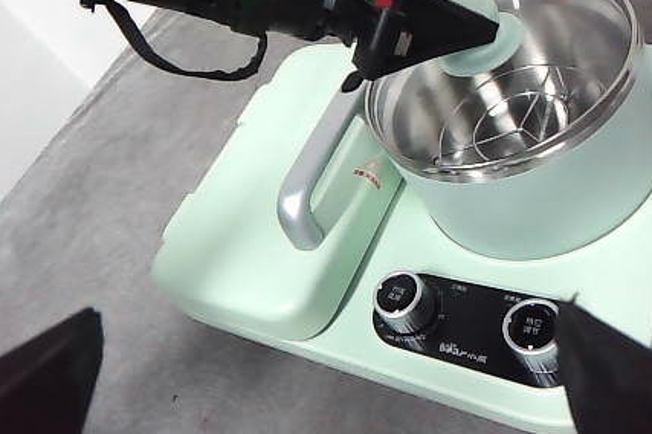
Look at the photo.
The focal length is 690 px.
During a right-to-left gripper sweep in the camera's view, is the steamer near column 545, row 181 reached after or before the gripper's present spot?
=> Before
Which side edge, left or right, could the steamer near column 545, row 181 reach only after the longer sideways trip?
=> Left
